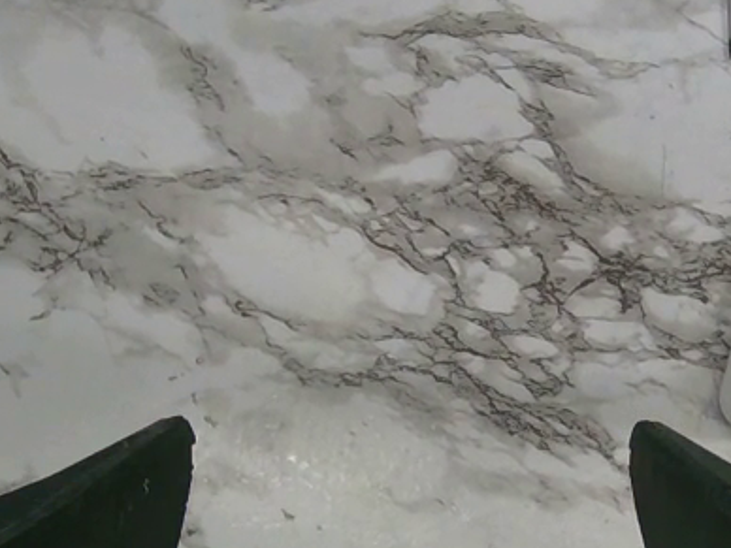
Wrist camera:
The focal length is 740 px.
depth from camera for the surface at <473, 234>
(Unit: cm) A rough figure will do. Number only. 36
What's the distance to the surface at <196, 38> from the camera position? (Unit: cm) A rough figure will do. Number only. 40
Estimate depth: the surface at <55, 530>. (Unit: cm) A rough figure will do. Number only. 10
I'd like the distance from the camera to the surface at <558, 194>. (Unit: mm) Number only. 370
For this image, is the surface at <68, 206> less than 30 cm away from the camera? No
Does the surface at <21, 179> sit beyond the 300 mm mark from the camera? Yes
